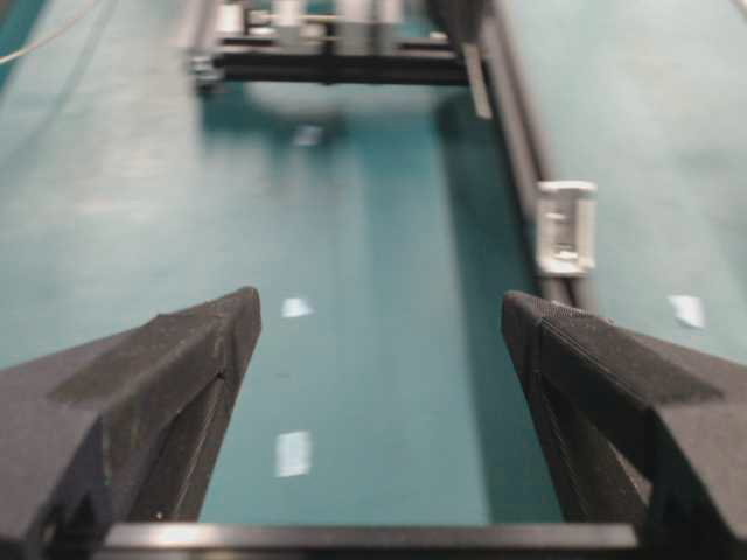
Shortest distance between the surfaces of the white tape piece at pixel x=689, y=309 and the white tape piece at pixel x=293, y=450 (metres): 0.18m
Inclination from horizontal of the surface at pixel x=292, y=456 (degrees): 1°
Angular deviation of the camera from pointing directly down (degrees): 42°
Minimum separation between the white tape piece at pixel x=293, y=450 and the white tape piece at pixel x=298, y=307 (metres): 0.06m
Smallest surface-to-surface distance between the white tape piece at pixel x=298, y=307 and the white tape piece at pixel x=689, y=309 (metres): 0.16m
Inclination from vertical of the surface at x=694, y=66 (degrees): 90°
